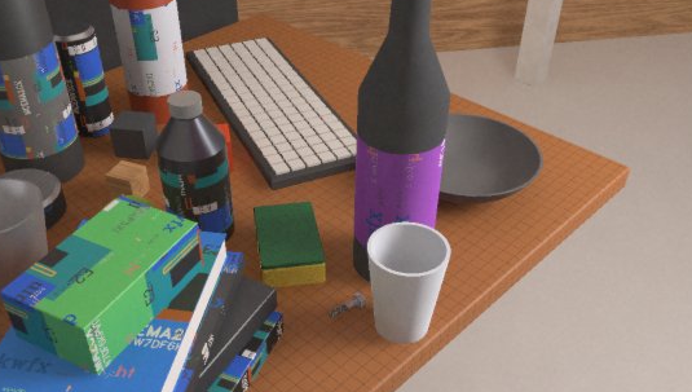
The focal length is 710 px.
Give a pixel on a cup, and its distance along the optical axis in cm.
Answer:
(405, 291), 56.9 cm

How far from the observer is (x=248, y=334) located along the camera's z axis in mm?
579

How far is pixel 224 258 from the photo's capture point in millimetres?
605

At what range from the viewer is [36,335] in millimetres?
484

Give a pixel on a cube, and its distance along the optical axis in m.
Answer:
(133, 135), 0.821 m

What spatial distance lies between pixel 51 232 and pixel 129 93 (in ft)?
0.78

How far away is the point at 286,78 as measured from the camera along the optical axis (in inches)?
38.60

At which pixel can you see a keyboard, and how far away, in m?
(276, 113), 0.899 m

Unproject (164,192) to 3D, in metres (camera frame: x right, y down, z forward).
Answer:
(-0.176, -0.004, 0.686)

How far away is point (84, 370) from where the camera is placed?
478 millimetres

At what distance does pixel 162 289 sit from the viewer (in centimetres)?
51.7

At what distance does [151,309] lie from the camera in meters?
0.51

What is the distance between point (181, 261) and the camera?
531 millimetres

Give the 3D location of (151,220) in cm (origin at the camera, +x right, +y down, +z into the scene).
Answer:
(-14.8, 1.9, 53.7)
